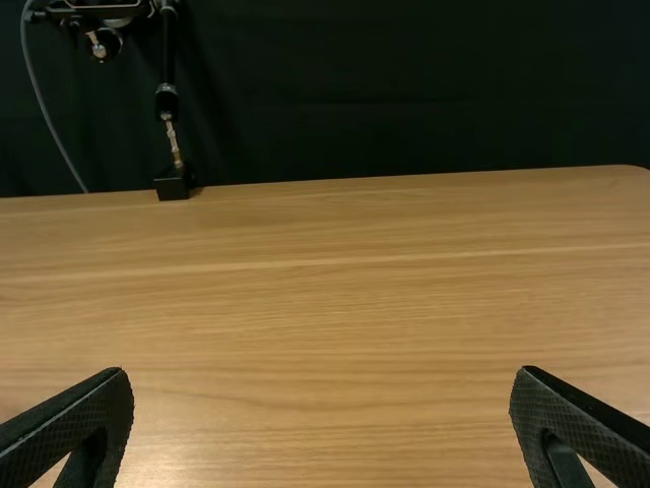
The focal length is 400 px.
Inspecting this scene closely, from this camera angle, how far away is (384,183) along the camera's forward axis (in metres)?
0.585

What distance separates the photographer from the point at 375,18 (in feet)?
1.922

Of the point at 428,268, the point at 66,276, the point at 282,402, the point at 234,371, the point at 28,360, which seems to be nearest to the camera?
the point at 282,402

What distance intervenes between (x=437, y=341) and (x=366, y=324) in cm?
5.9

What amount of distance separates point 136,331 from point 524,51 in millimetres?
657

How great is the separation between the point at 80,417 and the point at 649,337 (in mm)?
379

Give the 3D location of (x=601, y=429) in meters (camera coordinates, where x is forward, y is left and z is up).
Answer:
(0.064, -0.046, -0.030)

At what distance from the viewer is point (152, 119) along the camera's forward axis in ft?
2.195

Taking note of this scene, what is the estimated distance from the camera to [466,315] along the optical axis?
1.100 ft

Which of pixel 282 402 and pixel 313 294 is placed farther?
pixel 313 294

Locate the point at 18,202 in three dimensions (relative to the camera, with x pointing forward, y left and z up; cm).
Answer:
(61.3, 47.1, 6.8)

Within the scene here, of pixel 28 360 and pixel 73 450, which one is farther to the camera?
pixel 28 360

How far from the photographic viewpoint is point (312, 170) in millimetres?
717

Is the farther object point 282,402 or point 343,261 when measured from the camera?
point 343,261

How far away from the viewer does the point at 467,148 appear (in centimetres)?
68.2

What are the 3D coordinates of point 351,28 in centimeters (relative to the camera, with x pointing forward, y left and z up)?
(59.5, -5.1, 32.9)

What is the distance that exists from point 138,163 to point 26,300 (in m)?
0.382

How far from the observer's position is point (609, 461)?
0.062 meters

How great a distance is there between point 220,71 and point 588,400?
67.6 cm

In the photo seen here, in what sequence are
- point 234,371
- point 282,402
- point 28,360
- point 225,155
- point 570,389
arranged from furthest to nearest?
point 225,155 > point 28,360 > point 234,371 > point 282,402 > point 570,389

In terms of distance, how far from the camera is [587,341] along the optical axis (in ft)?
0.991

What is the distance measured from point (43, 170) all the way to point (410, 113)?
67.4 centimetres

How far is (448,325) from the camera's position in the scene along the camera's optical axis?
326mm
